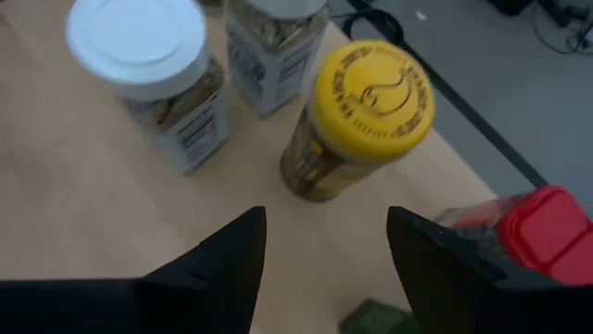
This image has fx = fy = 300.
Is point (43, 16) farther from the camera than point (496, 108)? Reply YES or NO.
NO

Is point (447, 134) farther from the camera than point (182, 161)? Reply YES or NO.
YES

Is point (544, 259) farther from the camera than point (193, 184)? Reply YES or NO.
NO

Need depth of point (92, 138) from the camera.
20.1 cm

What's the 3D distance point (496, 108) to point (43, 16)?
156.3 cm

